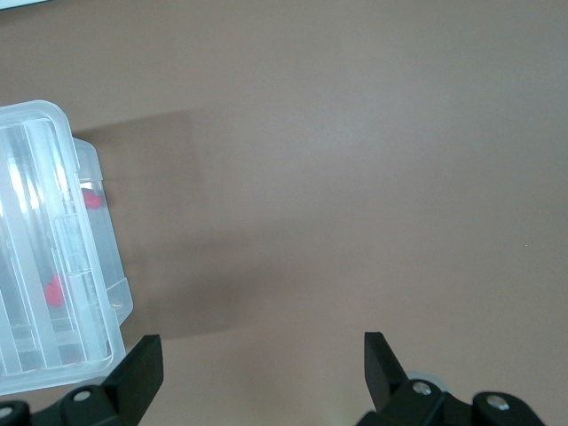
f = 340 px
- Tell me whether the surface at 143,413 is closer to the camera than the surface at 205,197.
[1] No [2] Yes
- [2] Yes
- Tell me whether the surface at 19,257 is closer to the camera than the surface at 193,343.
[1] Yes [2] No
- [1] Yes
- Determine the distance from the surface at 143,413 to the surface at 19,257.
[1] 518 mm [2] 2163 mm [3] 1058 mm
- [1] 518 mm
